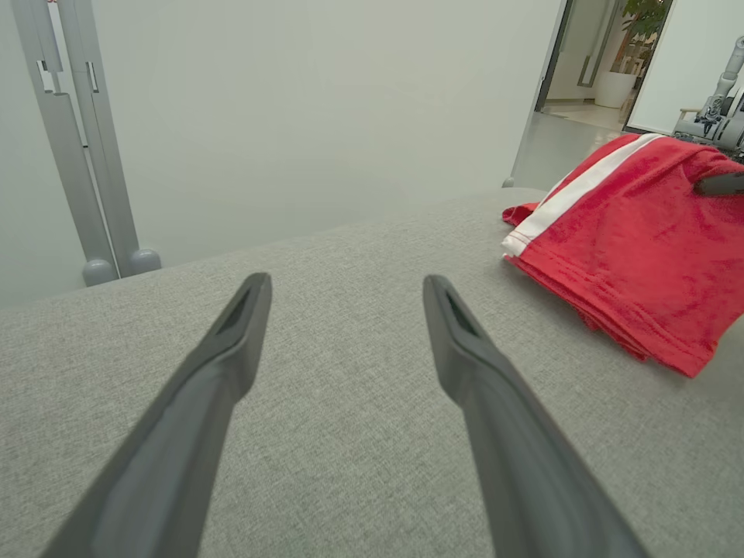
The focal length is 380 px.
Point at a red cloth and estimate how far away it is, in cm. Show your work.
Pixel: (663, 258)
Edge pixels: (593, 328), (731, 161)
Size in pixels = √((731 - 593)² + (328 - 161)²) = 217 px
Actual size ≈ 14.9 cm
Distance from the camera = focal length × actual size / size in pixels = 380 × 14.9 / 217 = 26.1 cm
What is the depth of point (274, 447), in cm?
17.6
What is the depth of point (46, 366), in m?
0.212
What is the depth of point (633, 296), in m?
0.248
